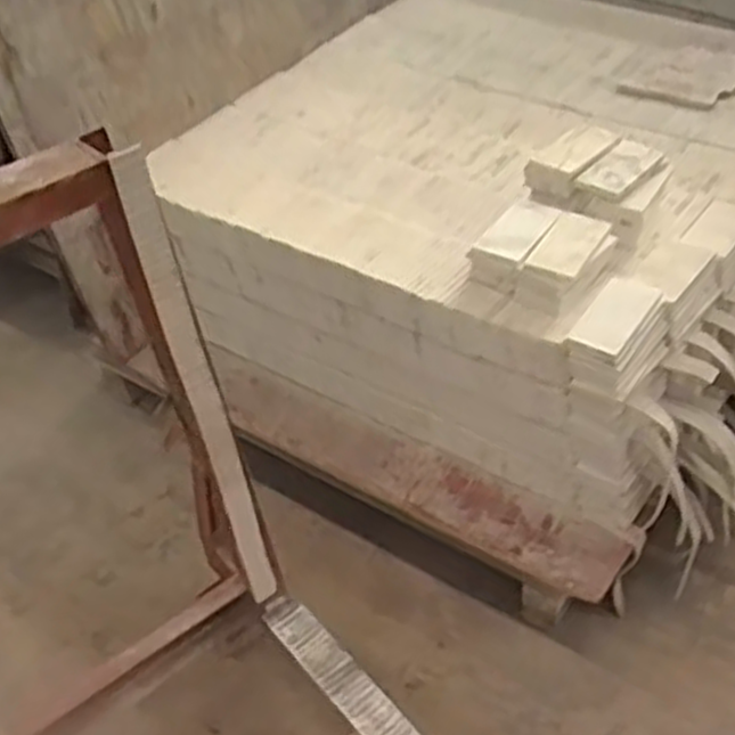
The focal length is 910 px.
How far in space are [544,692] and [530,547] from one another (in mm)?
226

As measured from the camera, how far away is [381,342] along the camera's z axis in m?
1.42

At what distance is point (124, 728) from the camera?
1.26m

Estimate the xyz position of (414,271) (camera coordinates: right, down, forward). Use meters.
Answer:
(0.067, -0.134, 1.321)

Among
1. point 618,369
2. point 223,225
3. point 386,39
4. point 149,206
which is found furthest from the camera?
point 386,39

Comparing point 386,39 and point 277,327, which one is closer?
point 277,327

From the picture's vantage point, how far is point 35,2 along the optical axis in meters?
1.38

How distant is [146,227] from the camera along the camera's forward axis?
92.5 cm

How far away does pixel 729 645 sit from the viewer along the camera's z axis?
54.27 inches

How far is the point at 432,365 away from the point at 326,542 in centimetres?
39.4

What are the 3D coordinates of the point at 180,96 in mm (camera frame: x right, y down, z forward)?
(-316, -456, 1612)

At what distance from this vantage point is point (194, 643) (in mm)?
1300

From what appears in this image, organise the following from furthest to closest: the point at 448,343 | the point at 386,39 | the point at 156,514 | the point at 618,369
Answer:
the point at 386,39 → the point at 156,514 → the point at 448,343 → the point at 618,369

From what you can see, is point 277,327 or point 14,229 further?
point 277,327

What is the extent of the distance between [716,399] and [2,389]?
133.6 centimetres

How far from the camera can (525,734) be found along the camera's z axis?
1.27 metres

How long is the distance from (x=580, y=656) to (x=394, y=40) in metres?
1.24

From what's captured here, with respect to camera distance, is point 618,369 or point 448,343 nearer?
point 618,369

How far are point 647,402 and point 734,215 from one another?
399mm

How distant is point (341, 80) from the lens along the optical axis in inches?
69.76

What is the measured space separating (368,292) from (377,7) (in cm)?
85.5

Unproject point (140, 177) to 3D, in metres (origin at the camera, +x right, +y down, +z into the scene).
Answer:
(-0.216, -0.179, 0.901)

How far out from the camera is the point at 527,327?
125.0 centimetres
